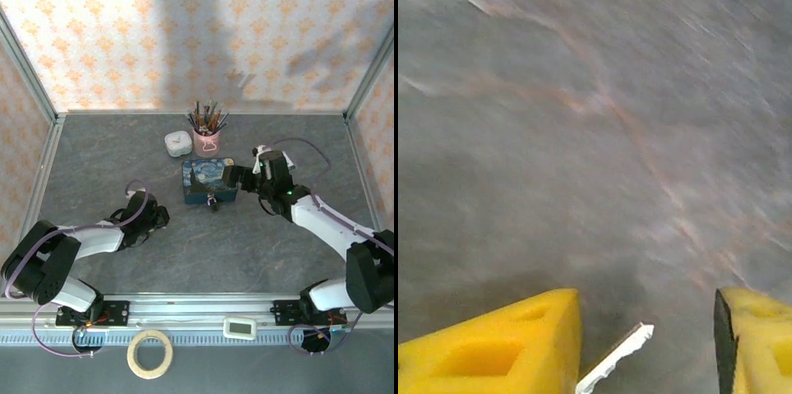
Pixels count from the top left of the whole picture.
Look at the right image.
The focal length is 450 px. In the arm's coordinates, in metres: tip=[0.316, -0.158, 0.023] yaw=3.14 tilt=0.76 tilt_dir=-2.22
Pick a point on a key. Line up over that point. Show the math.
Key: at (616, 362)
Going straight down, the gripper lands at: (622, 300)
Gap right in the image ~ -0.002 m
Gap up in the image ~ -0.014 m
Image right, in the arm's axes = (cos(yaw), sin(yaw)) = (cos(3.14), sin(3.14)) = (-1.000, 0.002)
Image up, in the arm's axes = (-sin(yaw), cos(yaw)) = (-0.002, -1.000)
Move = gap right * image right + gap up * image up = -0.002 * (-1.000, 0.002) + (-0.014) * (-0.002, -1.000) = (0.002, 0.014) m
Target = tip + move = (0.316, -0.158) + (0.002, 0.014) = (0.318, -0.144) m
Length of the move = sqrt(0.002**2 + 0.014**2) = 0.014 m
Lined up before the move (within 0.02 m)? 0.014 < 0.02, so yes
